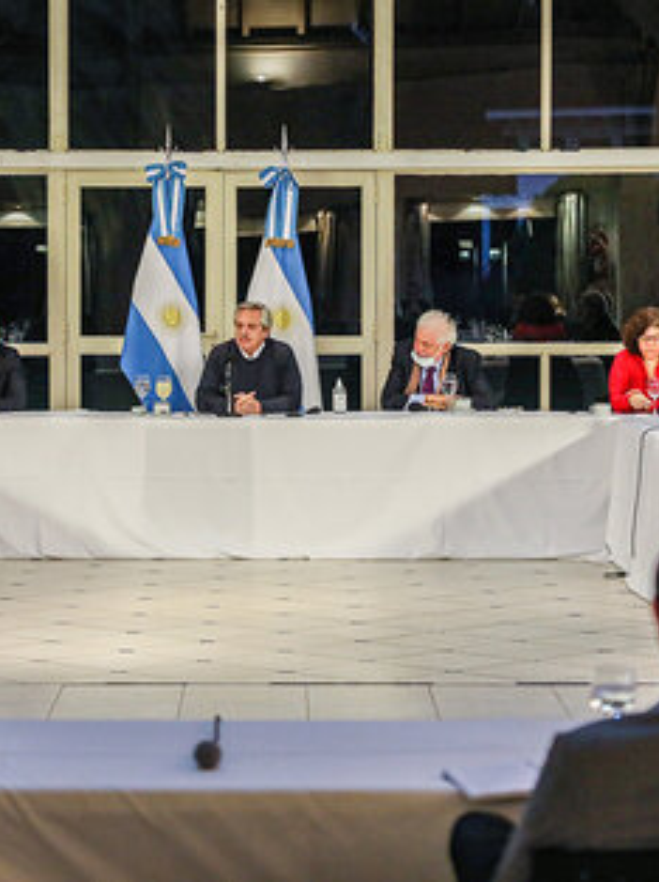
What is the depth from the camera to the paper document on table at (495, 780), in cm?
289.6
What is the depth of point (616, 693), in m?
3.301
